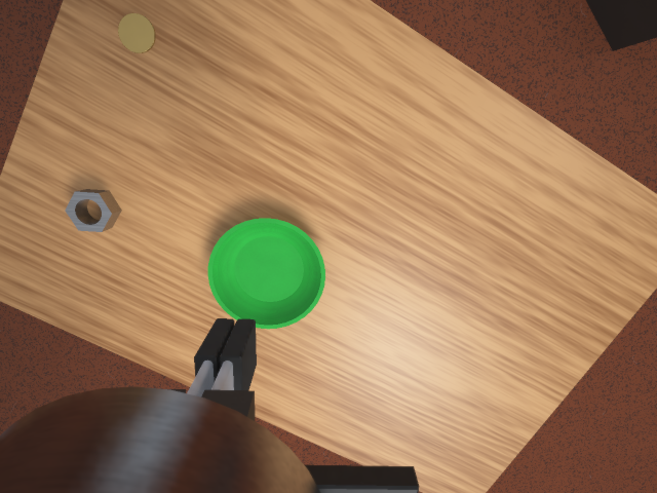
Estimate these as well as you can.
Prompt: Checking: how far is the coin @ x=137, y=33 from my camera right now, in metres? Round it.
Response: 0.23

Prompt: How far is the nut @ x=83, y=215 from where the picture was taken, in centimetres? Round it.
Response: 25

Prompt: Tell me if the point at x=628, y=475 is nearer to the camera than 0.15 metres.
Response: no

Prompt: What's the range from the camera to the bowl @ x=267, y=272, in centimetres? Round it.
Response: 27

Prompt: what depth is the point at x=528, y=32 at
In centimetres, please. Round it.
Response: 24

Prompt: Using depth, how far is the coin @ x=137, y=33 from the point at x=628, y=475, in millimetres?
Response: 511

